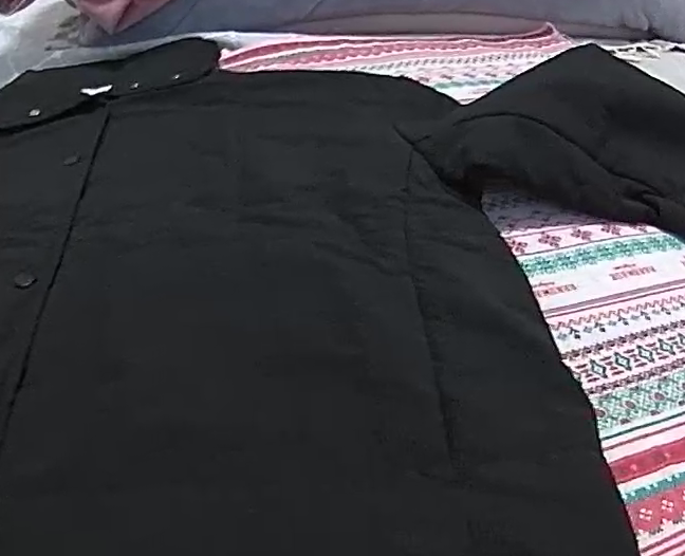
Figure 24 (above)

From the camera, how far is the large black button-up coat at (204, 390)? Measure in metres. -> 0.298
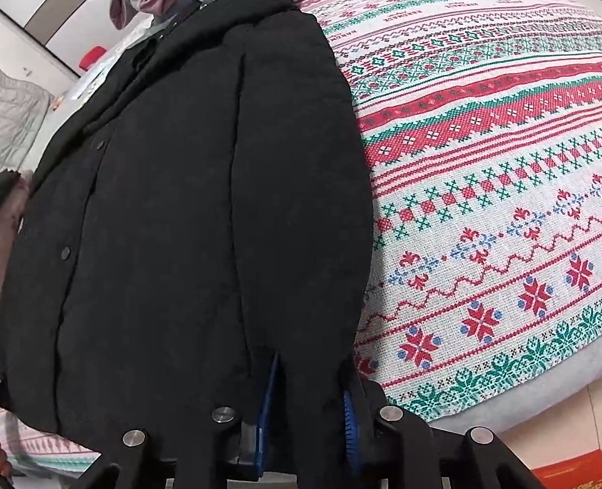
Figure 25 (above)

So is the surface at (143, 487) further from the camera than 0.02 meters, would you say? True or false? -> true
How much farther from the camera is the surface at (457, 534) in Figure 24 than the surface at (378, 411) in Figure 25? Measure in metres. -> 0.168
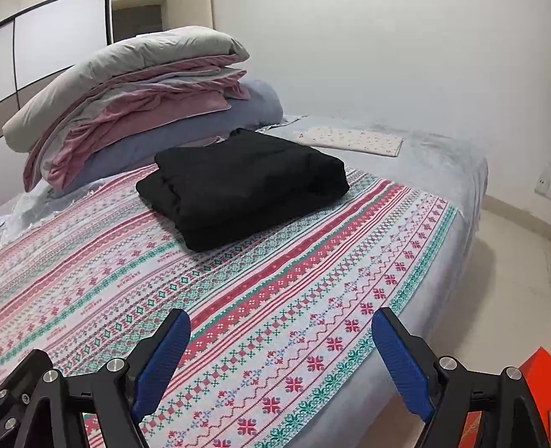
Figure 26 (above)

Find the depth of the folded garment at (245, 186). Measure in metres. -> 0.371
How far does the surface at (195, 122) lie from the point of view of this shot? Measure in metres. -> 0.832
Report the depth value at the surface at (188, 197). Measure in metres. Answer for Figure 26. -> 0.355
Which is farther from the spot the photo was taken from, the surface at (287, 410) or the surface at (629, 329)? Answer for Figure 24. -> surface at (629, 329)
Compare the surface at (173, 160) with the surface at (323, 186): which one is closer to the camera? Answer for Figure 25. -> surface at (323, 186)
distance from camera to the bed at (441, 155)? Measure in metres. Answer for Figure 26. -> 0.648
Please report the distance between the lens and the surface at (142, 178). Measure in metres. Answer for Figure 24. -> 0.458
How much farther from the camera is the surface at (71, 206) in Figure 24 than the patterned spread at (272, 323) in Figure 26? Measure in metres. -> 0.147
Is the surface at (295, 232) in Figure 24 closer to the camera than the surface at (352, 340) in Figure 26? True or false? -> false
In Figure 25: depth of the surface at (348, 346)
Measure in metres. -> 0.115
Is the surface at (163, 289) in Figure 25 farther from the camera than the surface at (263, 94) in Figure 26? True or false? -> false
